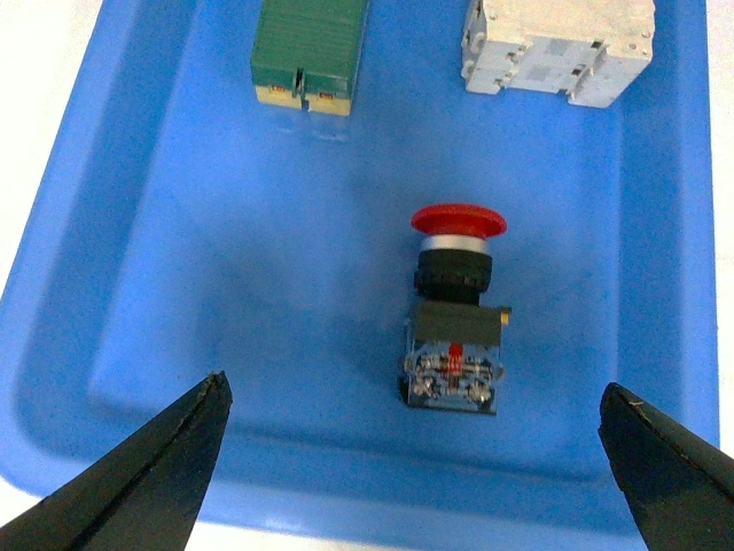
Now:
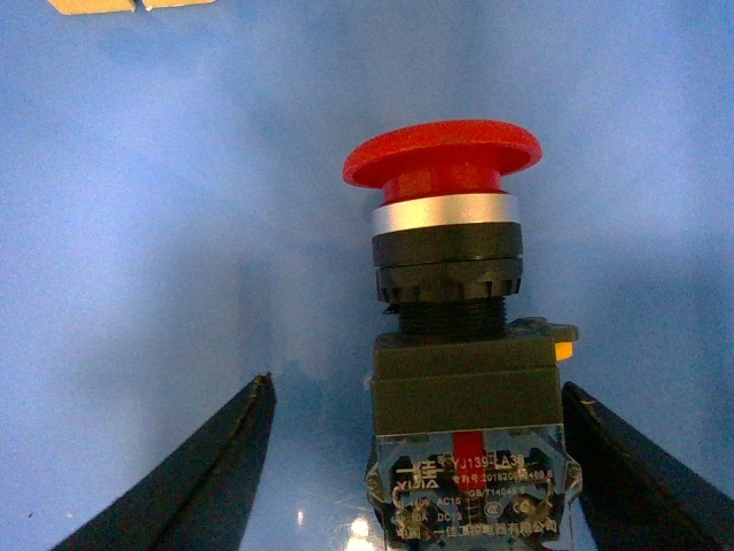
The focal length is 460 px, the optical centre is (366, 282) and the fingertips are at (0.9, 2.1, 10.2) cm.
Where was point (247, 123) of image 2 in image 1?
[354, 183]
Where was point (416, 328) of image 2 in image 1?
[437, 297]
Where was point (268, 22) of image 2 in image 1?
[373, 133]
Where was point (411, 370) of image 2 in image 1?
[434, 311]
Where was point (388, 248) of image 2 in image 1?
[429, 256]
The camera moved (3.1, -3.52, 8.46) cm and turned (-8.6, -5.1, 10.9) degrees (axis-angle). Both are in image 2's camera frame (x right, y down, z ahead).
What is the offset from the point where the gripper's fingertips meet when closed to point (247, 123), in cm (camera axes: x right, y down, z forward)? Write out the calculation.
Same point in image 1: (354, 183)
Lens distortion: small
With the camera's turn undone = (354, 183) rotated by (8.6, 5.1, -10.9) degrees = (369, 109)
Parallax in x = 369 - 247 = 122 px
Pixels from centre = 369 - 366 = 3 px
Depth = (focal length × move right - pixels from centre × move ahead) / parallax = (460 × 3.1 - 3 × 8.46) / 122 = (1426 - 25.38) / 122 = 1400.62 / 122 = 11.5 cm
Right of the camera = (x - centre x) × depth / focal length = (247 - 366) × 11.5 / 460 = -3.0 cm
Down from the camera = (y - centre y) × depth / focal length = (123 - 282) × 11.5 / 460 = -4.0 cm
Offset = (right, down, depth) - fingertips = (-3.0, -4.0, 11.5) - (0.9, 2.1, 10.2) = (-3.9, -6.1, 1.3) cm
Between the fingers? no
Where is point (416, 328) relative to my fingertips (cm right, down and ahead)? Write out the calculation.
Same point in image 1: (437, 297)
Lens distortion: small
With the camera's turn undone = (437, 297) rotated by (8.6, 5.1, -10.9) degrees = (475, 210)
Parallax in y = 210 - 328 = -118 px
Pixels from centre = 210 - 282 = -72 px
Depth = (focal length × move down - pixels from centre × move ahead) / parallax = (460 × (-3.52) - (-72) × 8.46) / (-118) = (-1619.2 - (-609.12)) / (-118) = -1010.08 / (-118) = 8.6 cm
Right of the camera = (x - centre x) × depth / focal length = (416 - 366) × 8.6 / 460 = 0.9 cm
Down from the camera = (y - centre y) × depth / focal length = (328 - 282) × 8.6 / 460 = 0.9 cm
Offset = (right, down, depth) - fingertips = (0.9, 0.9, 8.6) - (0.9, 2.1, 10.2) = (0.0, -1.2, -1.6) cm
Between the fingers? no
